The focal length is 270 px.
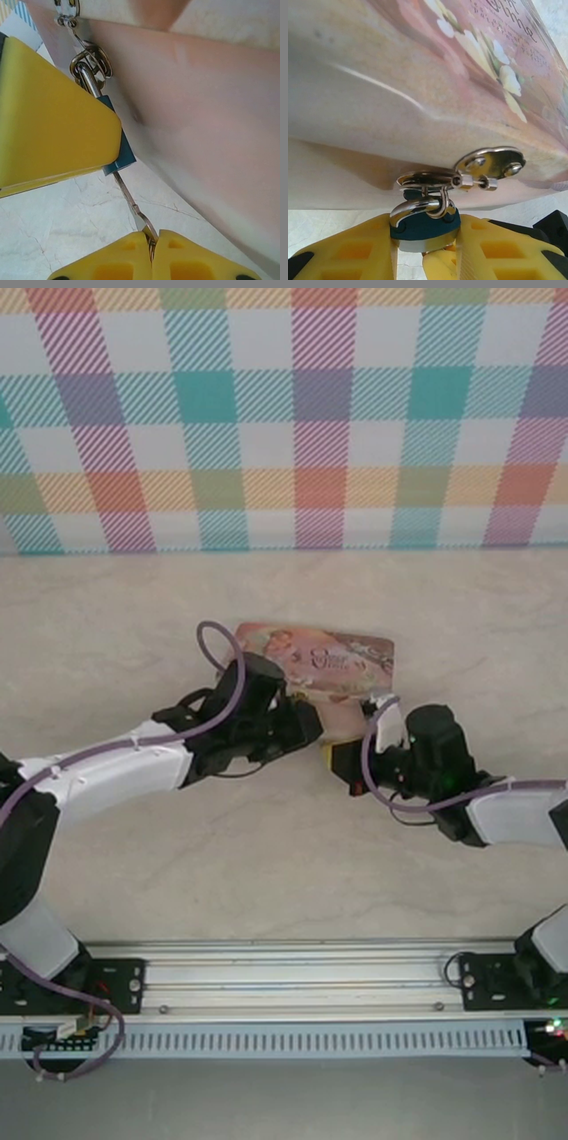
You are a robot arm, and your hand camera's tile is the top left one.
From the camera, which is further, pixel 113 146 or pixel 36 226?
pixel 36 226

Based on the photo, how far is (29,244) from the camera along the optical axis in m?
0.27

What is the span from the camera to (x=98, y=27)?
8.3 centimetres

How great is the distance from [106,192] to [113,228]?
3.7cm

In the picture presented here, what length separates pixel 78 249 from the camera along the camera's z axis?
22.8 cm

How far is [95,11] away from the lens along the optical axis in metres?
0.07

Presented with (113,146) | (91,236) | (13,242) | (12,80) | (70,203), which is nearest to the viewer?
(12,80)

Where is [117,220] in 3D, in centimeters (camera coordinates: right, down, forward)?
(-1.9, 6.6, 21.8)

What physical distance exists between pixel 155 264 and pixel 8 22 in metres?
0.69

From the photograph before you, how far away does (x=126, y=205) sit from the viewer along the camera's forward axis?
0.719 feet

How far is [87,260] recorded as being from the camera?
0.231ft

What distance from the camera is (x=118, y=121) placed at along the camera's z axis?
0.08 meters

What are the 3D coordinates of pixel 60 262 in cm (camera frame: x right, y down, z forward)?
(-6.9, 10.8, 23.2)

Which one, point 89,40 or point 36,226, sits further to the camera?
point 36,226

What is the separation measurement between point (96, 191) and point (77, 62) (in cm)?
17.6

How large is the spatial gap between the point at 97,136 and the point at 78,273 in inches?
1.40

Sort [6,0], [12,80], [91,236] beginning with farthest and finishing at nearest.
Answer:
[6,0]
[91,236]
[12,80]

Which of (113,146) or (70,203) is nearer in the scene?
(113,146)

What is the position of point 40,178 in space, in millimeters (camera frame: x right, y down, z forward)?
(-24, 9, 64)

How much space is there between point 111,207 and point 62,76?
17.8 cm

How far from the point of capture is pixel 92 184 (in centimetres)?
25.9

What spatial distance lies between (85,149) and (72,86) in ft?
0.06

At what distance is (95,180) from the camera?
0.850 feet
